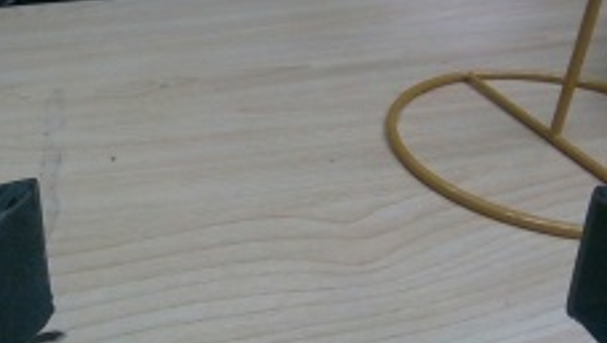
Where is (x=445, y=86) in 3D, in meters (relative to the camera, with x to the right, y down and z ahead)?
(0.083, -0.050, 0.351)

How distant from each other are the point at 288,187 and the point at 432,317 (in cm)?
9.1

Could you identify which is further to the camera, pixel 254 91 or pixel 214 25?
pixel 214 25

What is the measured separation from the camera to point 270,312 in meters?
0.19

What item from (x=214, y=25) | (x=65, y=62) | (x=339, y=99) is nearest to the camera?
(x=339, y=99)

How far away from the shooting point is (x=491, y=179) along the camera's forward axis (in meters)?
0.26

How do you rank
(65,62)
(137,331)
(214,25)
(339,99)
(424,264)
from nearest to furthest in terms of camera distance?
(137,331) < (424,264) < (339,99) < (65,62) < (214,25)

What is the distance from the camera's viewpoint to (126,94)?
0.34 meters

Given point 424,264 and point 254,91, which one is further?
point 254,91

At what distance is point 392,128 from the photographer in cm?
29.5

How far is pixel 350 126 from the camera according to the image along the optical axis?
307 mm

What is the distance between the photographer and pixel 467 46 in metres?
0.41

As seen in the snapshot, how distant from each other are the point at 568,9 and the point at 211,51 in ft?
0.95

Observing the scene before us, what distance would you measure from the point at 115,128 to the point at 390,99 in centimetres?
15.3

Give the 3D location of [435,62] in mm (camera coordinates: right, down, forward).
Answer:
(84, -70, 383)

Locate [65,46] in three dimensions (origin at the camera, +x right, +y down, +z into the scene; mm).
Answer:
(-171, -90, 403)

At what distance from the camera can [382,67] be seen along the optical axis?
0.38m

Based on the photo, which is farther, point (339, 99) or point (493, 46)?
point (493, 46)

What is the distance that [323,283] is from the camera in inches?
7.99

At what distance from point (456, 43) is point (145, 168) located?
248mm

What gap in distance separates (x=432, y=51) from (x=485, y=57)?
3.4 cm

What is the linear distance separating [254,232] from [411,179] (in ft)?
0.26

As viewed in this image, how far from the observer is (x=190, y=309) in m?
0.19
